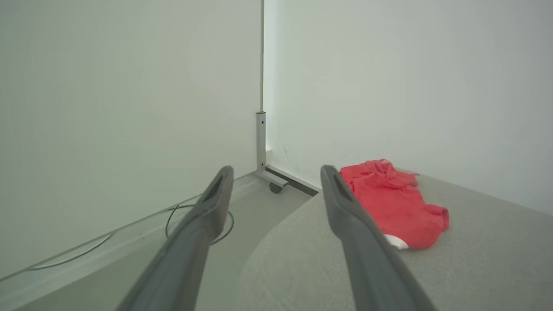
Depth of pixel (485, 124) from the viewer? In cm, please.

58.2

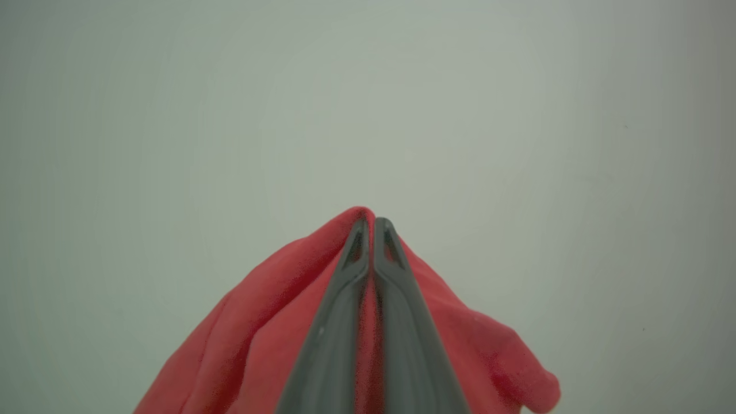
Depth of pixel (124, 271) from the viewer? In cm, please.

41.8

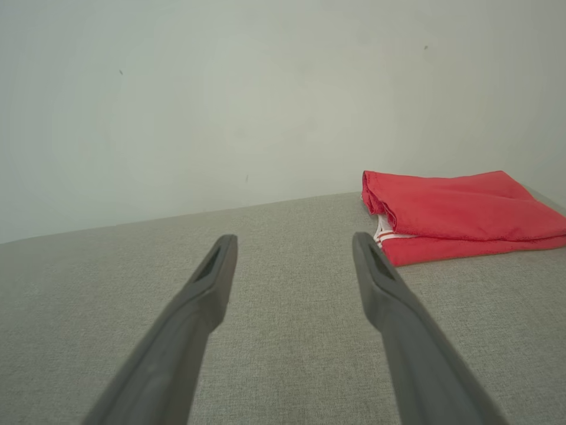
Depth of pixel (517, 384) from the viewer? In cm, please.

17.0

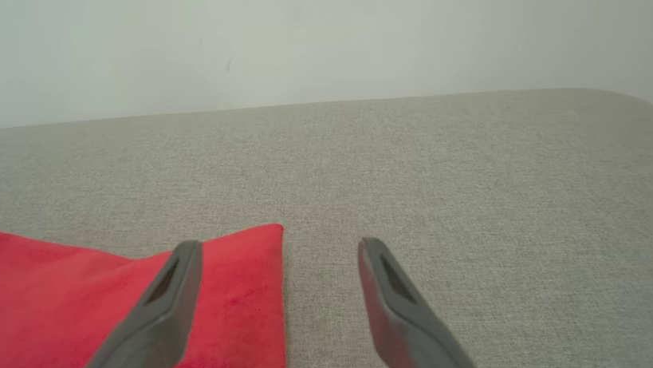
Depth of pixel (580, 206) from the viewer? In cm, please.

26.9

